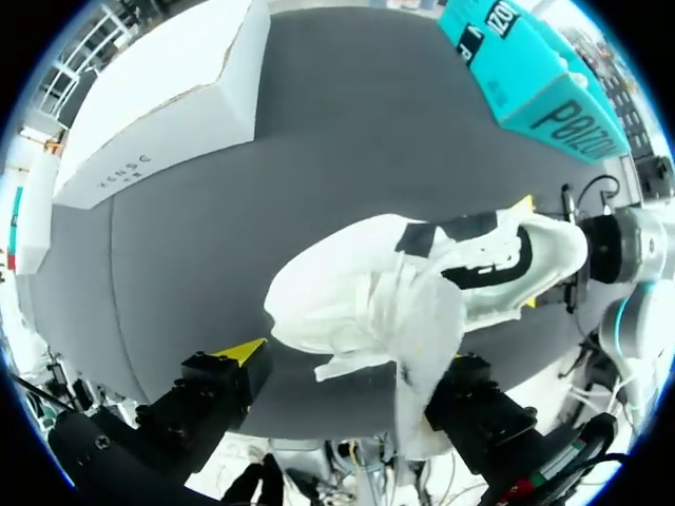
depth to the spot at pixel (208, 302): 8.3 in
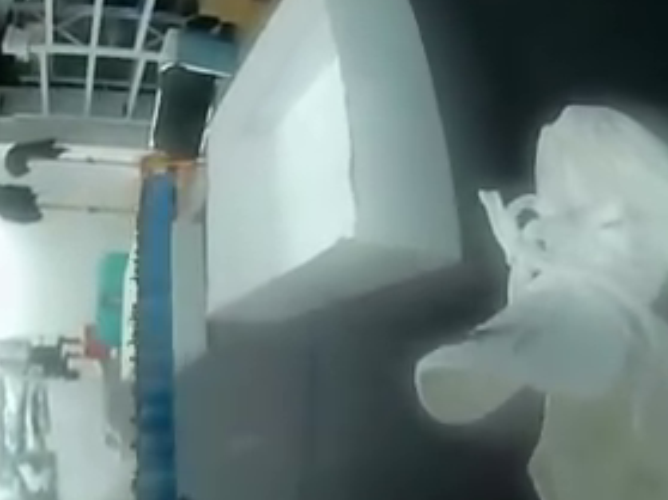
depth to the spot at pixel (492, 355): 5.6 in
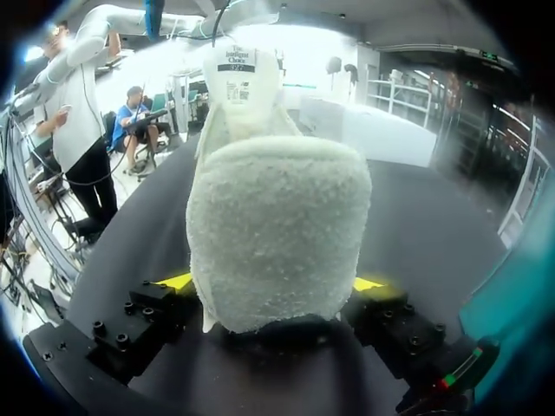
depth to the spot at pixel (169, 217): 7.6 in
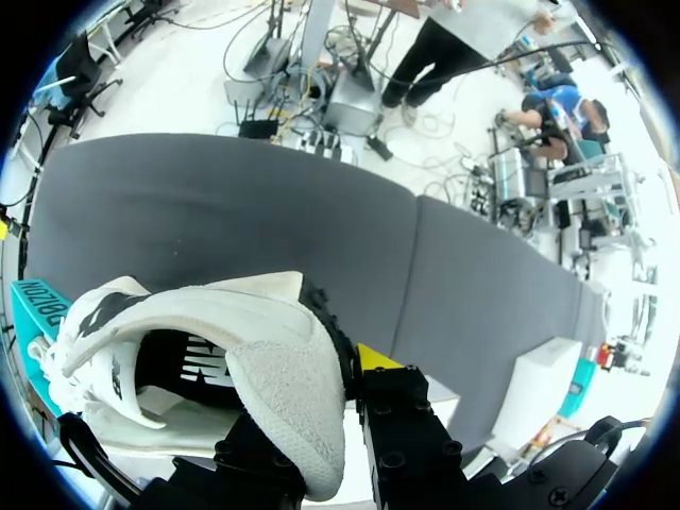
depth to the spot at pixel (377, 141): 45.0 in
